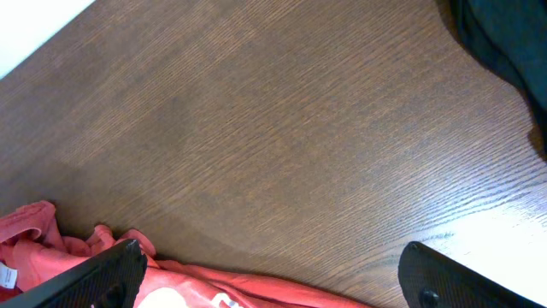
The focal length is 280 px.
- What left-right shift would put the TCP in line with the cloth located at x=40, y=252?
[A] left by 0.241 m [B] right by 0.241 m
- [A] left by 0.241 m
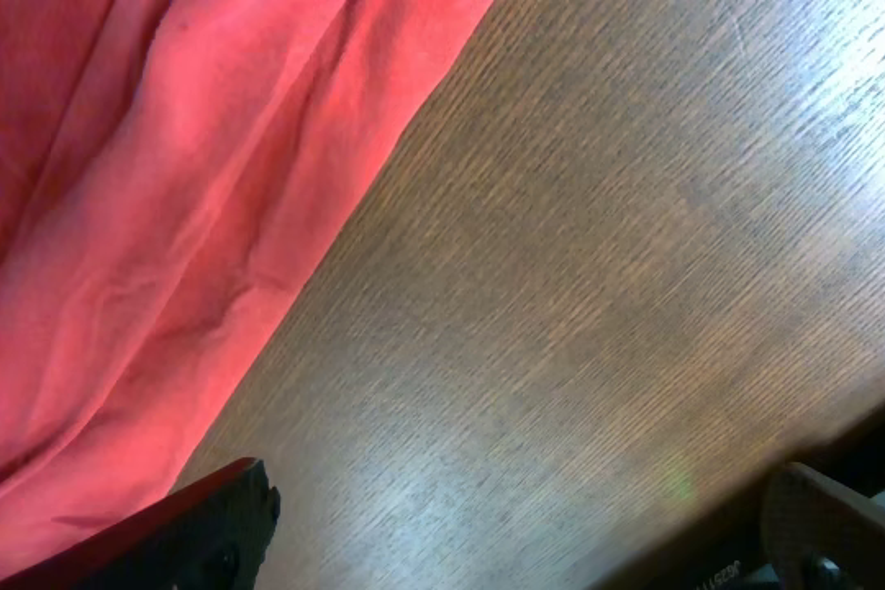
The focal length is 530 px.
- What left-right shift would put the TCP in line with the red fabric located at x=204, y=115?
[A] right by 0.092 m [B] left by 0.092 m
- [B] left by 0.092 m
